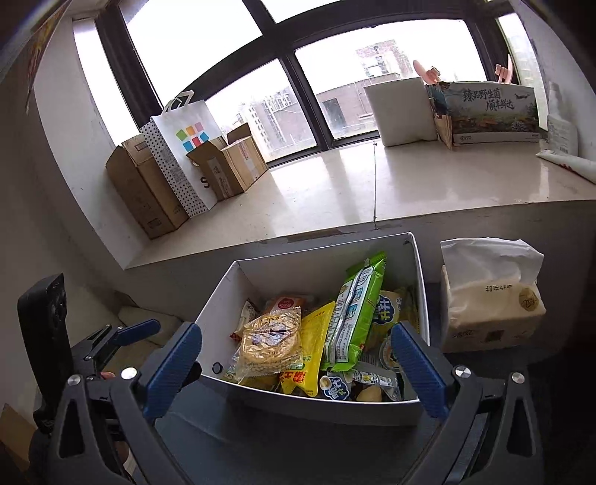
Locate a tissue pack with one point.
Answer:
[491,298]

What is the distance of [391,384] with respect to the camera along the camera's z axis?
18.7 centimetres

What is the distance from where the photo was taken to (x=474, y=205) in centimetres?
23.2

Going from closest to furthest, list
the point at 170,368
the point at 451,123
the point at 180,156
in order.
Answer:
1. the point at 170,368
2. the point at 451,123
3. the point at 180,156

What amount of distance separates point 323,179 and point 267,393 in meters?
0.47

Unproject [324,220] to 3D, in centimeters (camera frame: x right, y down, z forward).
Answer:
(4.8, -6.0, 35.8)

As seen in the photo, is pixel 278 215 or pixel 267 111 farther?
pixel 267 111

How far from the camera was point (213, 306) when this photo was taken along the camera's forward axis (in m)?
0.33

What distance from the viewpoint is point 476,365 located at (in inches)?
7.68

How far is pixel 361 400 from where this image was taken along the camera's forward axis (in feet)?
0.62

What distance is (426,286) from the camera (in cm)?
32.5

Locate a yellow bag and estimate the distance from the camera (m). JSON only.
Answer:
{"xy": [311, 354], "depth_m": 0.248}

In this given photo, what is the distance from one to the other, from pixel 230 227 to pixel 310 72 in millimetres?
624

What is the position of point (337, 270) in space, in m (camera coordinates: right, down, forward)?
(0.064, 0.018, 0.331)

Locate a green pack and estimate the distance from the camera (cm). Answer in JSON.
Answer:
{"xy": [354, 317], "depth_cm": 22.8}

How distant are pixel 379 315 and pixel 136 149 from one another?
85.9 centimetres

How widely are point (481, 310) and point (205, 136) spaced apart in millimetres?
950

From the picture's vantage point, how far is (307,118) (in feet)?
2.35

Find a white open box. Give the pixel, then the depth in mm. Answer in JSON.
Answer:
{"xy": [218, 302], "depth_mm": 343}

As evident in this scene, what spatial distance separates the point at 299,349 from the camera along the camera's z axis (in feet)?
0.86

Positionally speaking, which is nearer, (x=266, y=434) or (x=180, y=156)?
(x=266, y=434)
